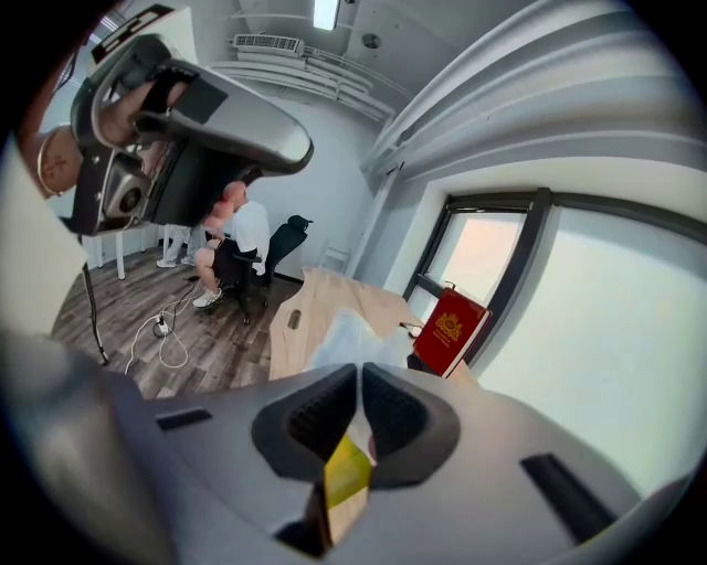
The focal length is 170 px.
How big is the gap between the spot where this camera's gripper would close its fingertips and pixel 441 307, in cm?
51.7

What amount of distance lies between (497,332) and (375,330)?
77.8cm

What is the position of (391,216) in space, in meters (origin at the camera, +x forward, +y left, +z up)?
(2.003, -0.422, 0.809)

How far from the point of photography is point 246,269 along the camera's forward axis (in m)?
1.168

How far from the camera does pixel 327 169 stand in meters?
2.087

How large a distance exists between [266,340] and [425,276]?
1.579 m

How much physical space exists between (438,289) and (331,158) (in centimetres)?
222.4

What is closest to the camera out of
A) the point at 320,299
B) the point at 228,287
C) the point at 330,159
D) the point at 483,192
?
the point at 320,299

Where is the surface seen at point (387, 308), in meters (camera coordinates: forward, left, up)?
(0.930, -0.165, -0.159)

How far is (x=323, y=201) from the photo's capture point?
2.232 m

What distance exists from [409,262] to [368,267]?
2.395 feet

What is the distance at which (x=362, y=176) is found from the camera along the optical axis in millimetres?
2199

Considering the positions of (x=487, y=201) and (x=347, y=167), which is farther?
(x=347, y=167)

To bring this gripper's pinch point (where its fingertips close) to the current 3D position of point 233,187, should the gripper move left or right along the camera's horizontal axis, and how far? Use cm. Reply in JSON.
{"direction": "left", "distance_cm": 7.6}

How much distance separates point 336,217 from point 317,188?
510mm

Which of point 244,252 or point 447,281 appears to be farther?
point 447,281

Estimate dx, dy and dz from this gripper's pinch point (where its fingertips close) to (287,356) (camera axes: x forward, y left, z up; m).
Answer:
(0.252, 0.161, -0.129)

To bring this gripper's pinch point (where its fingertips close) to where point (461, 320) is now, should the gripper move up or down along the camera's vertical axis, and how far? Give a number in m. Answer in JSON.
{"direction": "down", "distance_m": 0.069}

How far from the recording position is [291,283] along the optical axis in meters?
2.532

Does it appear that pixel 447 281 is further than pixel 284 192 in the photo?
No

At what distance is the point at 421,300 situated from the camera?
1.538 meters

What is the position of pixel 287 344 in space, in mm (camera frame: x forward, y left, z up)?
(395, 182, -167)

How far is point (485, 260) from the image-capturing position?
3.324 feet

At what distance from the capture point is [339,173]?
2.135m

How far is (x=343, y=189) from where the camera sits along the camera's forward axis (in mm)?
2219

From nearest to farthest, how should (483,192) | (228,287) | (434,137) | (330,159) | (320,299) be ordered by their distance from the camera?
(320,299)
(434,137)
(483,192)
(228,287)
(330,159)

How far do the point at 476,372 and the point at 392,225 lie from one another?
1659mm
